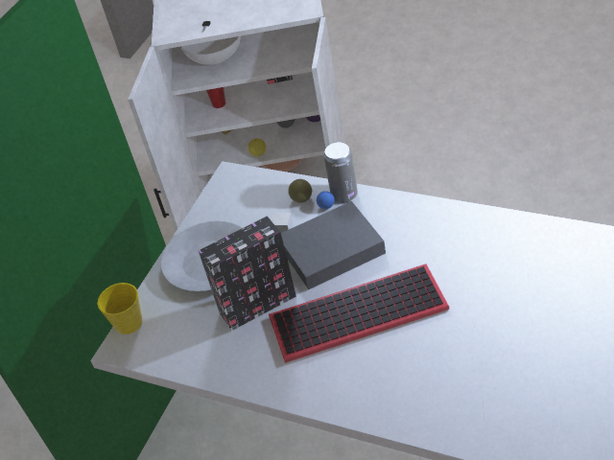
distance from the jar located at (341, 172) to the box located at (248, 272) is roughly 0.4 m
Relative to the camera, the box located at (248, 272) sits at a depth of 1.9 m.
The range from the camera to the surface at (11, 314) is 2.2 m.
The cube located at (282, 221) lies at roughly 2.1 m from the camera.
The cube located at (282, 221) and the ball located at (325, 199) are 0.1 m apart.
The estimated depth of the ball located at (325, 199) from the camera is 2.2 m.
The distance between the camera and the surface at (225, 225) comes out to 2.2 m.
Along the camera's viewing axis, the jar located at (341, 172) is 2.1 m out.
